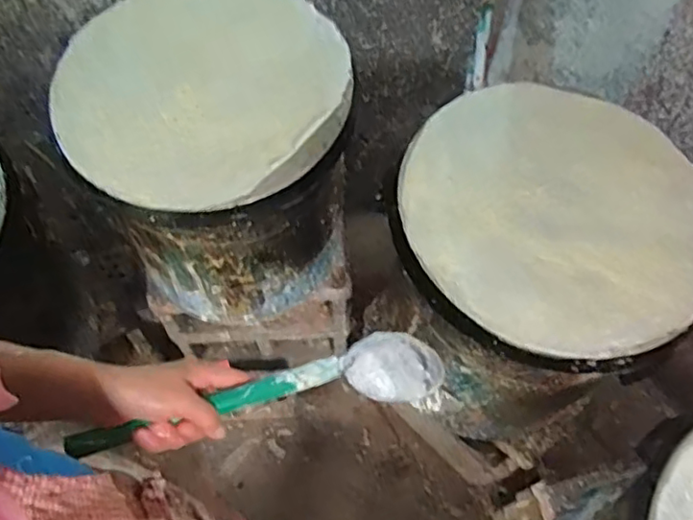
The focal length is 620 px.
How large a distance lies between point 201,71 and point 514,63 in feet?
2.670

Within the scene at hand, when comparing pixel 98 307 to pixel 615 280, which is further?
pixel 98 307

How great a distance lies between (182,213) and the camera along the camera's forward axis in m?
0.734

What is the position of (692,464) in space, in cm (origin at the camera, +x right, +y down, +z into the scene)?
(33.9, 20.1, 60.8)

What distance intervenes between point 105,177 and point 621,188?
24.66 inches

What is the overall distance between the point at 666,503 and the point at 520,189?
0.361 m

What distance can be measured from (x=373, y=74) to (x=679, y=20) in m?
0.588

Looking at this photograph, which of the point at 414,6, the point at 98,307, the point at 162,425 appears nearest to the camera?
the point at 162,425

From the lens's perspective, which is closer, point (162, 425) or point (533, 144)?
point (162, 425)

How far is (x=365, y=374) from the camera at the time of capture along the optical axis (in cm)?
60.7

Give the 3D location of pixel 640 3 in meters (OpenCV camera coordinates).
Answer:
(0.491, -0.428, 1.035)

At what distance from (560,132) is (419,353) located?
36.4 centimetres

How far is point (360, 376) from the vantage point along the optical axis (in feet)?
1.993

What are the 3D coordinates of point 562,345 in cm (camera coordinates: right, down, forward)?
(23.1, 9.2, 66.1)

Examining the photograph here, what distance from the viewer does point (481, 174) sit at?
741 mm

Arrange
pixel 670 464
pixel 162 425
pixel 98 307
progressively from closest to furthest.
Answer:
pixel 162 425 → pixel 670 464 → pixel 98 307

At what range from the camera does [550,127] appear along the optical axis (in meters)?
0.773

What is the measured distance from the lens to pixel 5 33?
1073mm

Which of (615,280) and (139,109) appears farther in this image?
(139,109)

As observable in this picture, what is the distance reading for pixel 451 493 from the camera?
138.1 centimetres

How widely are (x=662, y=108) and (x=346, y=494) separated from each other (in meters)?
1.018

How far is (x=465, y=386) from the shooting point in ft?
2.784

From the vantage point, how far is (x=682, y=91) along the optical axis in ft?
3.418
